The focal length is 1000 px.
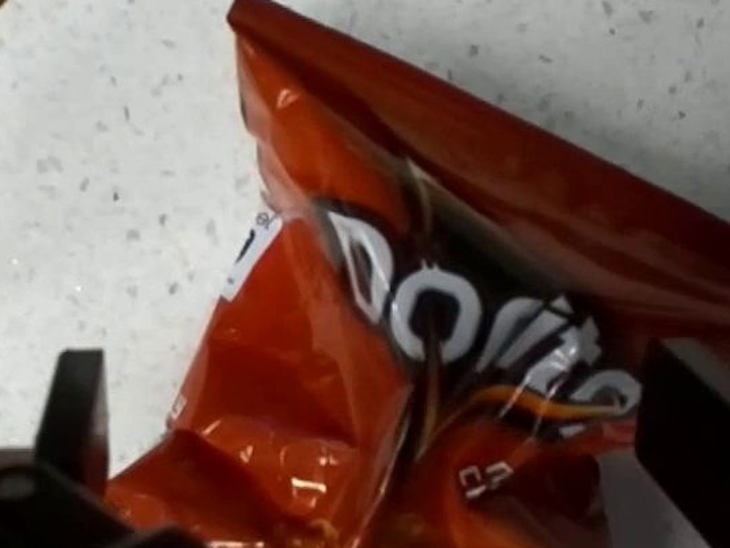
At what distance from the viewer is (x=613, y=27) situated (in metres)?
0.231

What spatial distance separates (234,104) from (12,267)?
0.061 m

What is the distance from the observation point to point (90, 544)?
98 millimetres

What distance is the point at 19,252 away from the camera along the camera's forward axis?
0.211m

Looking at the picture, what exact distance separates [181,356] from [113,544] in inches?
4.89

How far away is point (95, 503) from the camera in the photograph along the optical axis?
11.0 centimetres

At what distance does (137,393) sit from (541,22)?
0.395 ft

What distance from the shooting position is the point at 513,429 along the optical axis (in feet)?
0.603

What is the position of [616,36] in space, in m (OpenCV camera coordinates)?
(0.053, -0.052, 0.232)

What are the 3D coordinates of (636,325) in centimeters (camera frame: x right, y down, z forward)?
(4.6, 0.9, 18.6)

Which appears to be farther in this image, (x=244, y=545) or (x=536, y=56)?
(x=536, y=56)

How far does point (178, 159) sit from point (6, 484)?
0.117 m

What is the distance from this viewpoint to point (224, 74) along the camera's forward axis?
0.705ft

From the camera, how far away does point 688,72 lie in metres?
0.236

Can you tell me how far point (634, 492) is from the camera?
0.248 m

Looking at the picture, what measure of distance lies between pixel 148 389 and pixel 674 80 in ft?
0.441

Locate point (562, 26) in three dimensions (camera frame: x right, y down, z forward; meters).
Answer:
(0.042, -0.054, 0.229)

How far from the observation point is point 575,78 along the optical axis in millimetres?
231

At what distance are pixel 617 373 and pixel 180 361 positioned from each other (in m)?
0.090
